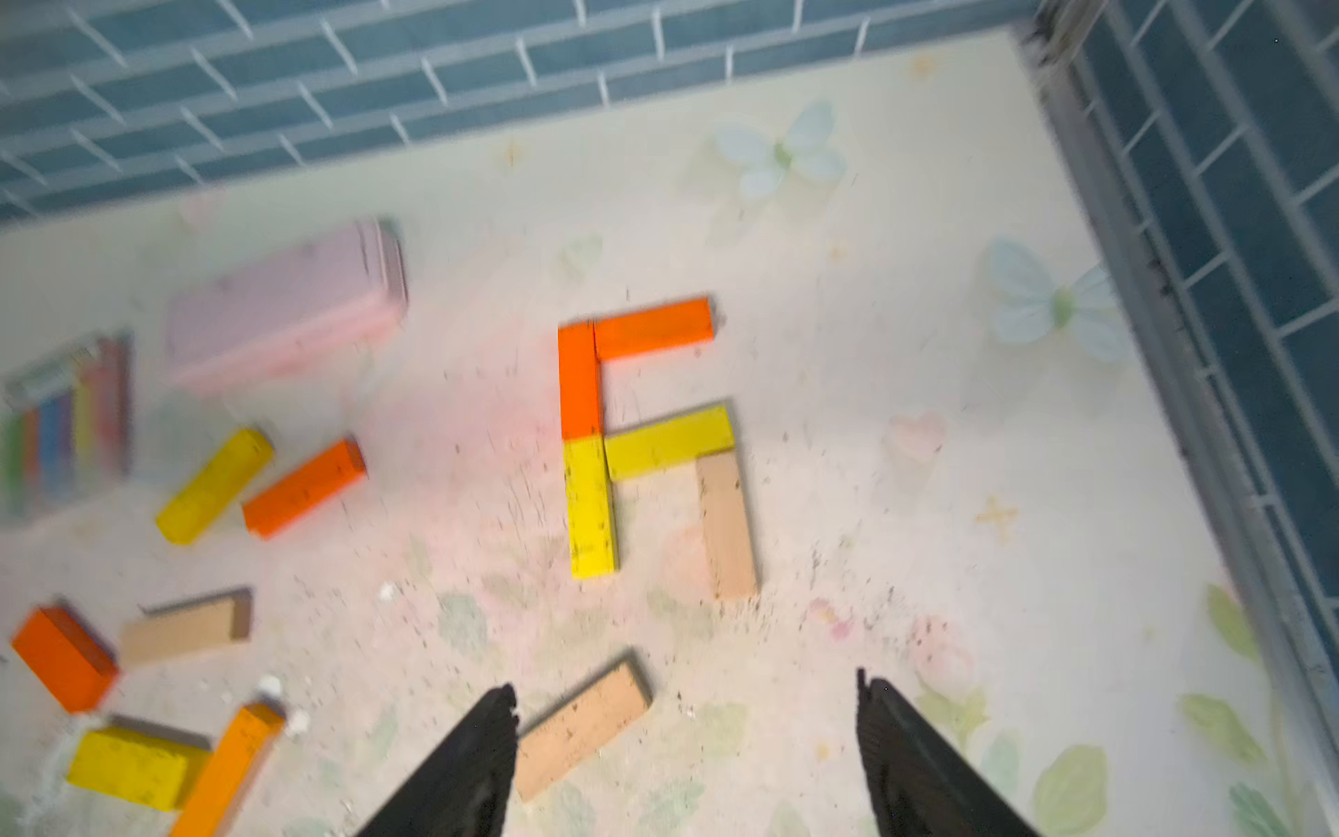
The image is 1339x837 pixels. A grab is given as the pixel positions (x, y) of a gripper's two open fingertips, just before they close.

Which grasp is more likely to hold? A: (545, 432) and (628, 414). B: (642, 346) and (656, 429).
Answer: A

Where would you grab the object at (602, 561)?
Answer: [[635, 410], [652, 501]]

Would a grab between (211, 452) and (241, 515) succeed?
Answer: Yes

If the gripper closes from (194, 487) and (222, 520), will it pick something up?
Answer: Yes

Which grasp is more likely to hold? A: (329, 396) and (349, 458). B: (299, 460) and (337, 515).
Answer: B

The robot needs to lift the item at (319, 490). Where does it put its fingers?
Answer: [[305, 456], [327, 521]]

